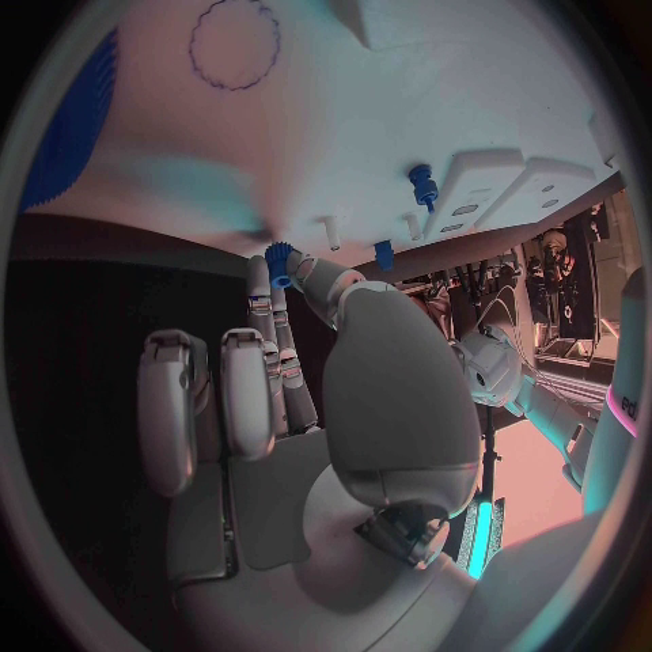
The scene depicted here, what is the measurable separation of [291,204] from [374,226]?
83 mm

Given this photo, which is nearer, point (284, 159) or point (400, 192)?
point (284, 159)

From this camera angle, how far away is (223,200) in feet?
0.258

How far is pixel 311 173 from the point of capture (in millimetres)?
80

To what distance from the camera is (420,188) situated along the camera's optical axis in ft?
0.282

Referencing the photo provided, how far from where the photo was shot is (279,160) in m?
0.068

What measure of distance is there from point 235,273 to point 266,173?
0.130 meters

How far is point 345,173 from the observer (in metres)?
0.084

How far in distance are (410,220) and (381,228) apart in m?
0.029

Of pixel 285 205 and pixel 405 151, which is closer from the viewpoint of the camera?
pixel 405 151

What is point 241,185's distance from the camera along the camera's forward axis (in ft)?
0.243

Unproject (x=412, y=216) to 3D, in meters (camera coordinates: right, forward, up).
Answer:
(0.080, 0.139, 0.076)

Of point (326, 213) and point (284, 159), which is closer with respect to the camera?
point (284, 159)

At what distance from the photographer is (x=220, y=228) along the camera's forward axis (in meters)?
0.099

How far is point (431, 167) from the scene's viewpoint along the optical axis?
0.081m

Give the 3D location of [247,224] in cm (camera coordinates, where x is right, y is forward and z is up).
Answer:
(-4.6, 10.6, 5.1)

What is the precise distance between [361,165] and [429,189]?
41 millimetres

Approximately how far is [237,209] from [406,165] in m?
0.096

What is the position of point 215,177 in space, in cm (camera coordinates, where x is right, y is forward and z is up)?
(-4.6, 6.3, 5.2)

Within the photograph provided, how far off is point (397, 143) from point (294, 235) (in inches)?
3.69

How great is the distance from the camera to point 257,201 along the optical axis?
89 millimetres
